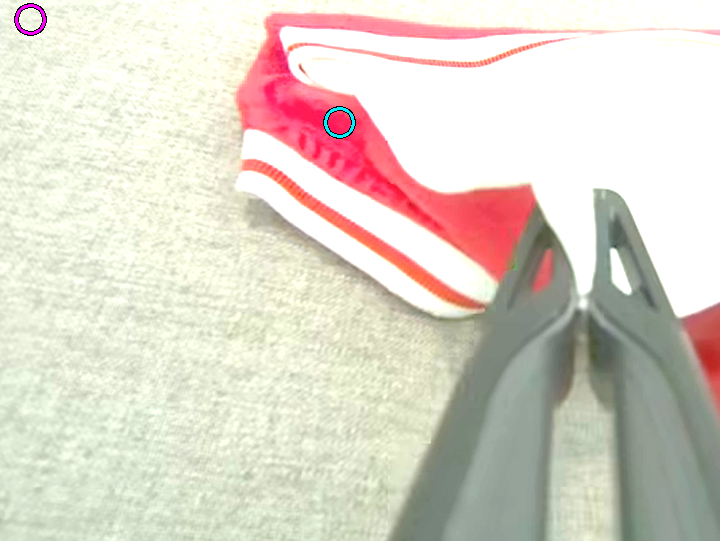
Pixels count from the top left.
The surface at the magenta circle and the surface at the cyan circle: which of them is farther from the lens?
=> The surface at the magenta circle.
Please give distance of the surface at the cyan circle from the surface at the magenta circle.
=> 87mm.
